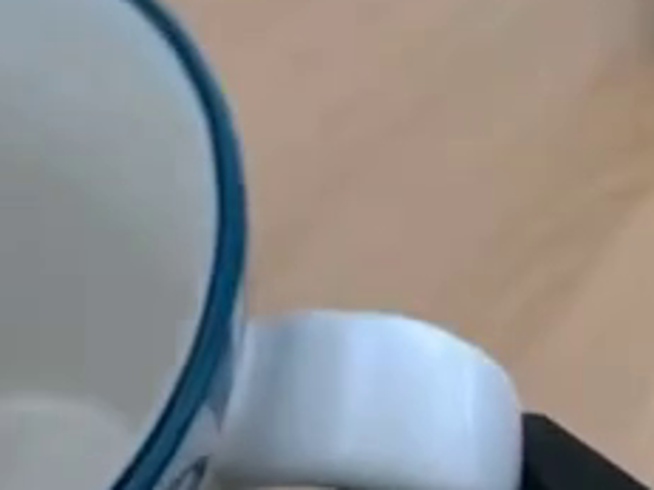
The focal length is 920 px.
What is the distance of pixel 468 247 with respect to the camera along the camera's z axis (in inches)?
8.46

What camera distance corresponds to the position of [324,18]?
249 millimetres

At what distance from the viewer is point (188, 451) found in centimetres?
8.3

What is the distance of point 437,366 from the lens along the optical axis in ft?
0.303

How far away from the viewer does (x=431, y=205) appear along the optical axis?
0.722ft

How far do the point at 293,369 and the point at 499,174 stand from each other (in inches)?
5.67

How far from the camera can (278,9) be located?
0.249 m

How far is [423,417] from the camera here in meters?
0.087

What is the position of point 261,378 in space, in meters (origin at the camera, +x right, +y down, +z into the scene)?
(-0.007, 0.014, 0.095)

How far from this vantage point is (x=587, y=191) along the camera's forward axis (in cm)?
22.7

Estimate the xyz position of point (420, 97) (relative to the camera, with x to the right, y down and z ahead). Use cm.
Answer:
(2.4, -3.8, 23.8)

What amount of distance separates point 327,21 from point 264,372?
0.169 metres

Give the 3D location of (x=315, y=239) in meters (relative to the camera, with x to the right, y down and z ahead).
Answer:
(-0.002, -0.001, 0.212)

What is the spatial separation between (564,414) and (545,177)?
0.208ft

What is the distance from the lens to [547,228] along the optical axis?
0.721 feet
